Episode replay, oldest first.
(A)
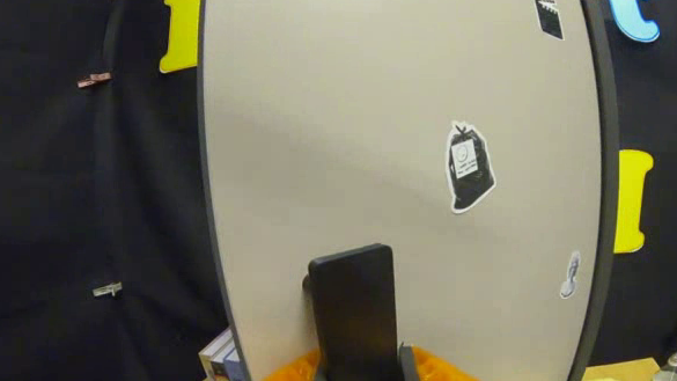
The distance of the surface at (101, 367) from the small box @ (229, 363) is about 63 cm.
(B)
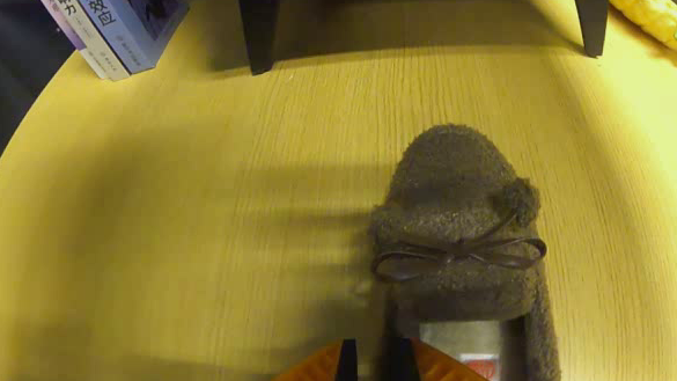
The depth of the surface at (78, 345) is 24 cm.
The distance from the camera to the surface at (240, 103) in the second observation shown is 34 cm.
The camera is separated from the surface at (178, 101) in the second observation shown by 36 cm.
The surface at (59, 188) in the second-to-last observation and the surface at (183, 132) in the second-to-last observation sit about 42 cm from each other.
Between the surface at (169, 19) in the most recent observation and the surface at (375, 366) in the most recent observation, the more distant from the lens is the surface at (169, 19) in the most recent observation.
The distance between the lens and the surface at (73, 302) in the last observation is 26 cm.
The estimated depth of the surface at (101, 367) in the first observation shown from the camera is 85 cm.
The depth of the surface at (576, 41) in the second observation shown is 33 cm.
